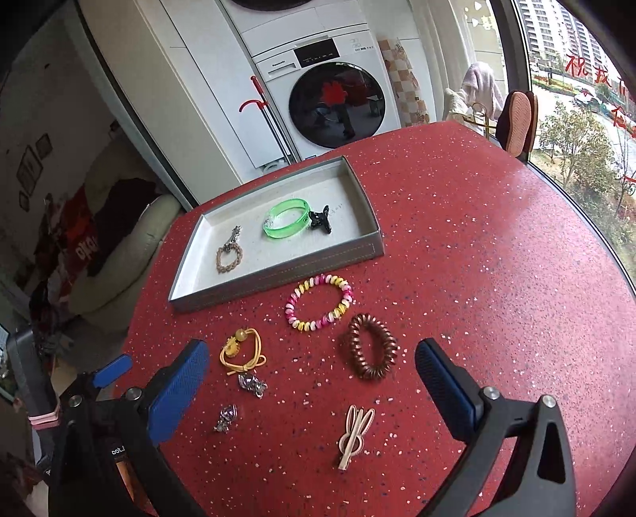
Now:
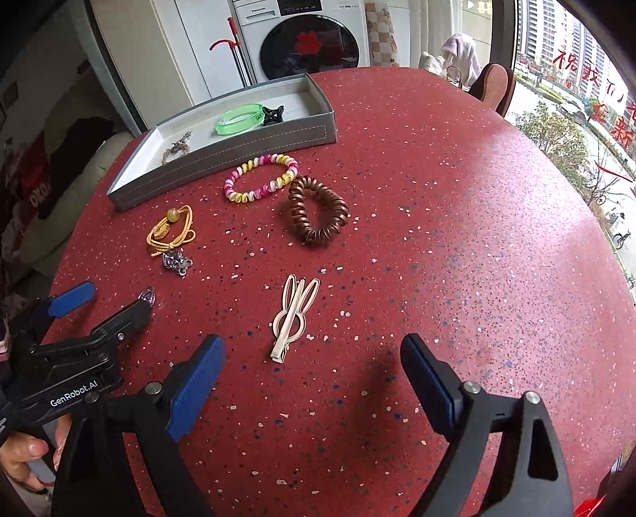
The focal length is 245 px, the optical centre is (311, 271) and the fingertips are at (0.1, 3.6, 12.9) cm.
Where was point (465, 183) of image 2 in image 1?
[503, 292]
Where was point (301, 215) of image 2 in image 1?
[359, 356]
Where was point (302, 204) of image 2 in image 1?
[359, 346]
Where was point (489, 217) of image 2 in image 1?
[521, 328]
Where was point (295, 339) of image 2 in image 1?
[355, 454]
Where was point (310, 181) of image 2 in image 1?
[365, 318]
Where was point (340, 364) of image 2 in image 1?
[387, 469]
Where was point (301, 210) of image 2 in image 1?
[359, 351]
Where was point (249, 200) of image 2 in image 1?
[311, 329]
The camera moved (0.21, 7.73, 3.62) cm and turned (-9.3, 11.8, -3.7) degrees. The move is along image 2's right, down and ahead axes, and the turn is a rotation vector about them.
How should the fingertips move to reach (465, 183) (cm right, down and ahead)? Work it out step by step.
Match in image 1: (503, 292)
Lens distortion: too large to triangulate
Estimated depth ~ 17.9 cm
Right of the camera ~ 13.9 cm
Down from the camera ~ -7.9 cm
From the fingertips = (right, down, depth) - fingertips = (13.9, -7.9, 17.9) - (0.1, 3.6, 12.9) = (13.8, -11.5, 5.0) cm
If I closed now, would that point be between the fingertips? no
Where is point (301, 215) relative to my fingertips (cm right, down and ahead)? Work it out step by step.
Match in image 1: (359, 356)
Lens distortion: small
Without the rotation = (359, 356) rotated by (9.3, -11.8, 3.7) degrees = (303, 314)
Shift in y = 314 - 215 = 99 px
Pixels from centre = 314 - 271 = 43 px
Depth = (focal length * move down - pixels from centre * move ahead) / shift = (245 * 7.73 - 43 * 3.62) / 99 = (1893.85 - 155.66) / 99 = 1738.19 / 99 = 17.6 cm
Right of the camera = (x - centre x) * depth / focal length = (301 - 311) * 17.6 / 245 = -0.7 cm
Down from the camera = (y - centre y) * depth / focal length = (215 - 271) * 17.6 / 245 = -4.0 cm
From the fingertips = (right, down, depth) - fingertips = (-0.7, -4.0, 17.6) - (0.1, 3.6, 12.9) = (-0.8, -7.6, 4.7) cm
If I closed now, would that point be between the fingertips? no
